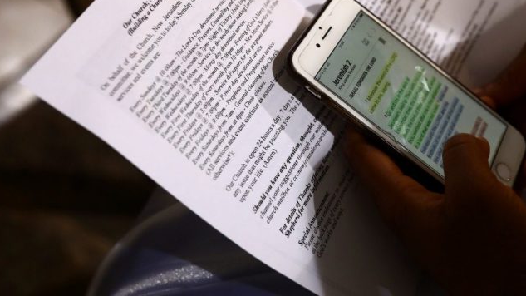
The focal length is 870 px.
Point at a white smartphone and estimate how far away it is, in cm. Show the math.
Position in the image: (396, 90)
Opposite edges: (305, 32), (518, 168)
Size in the image = sqrt((518 - 305)^2 + (168 - 32)^2) = 253 px
True size: about 13.2 cm
Distance from the camera = focal length * true size / size in the image = 870 * 13.2 / 253 = 45.4 cm
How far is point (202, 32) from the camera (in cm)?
41.3
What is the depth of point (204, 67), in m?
0.410
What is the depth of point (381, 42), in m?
0.462
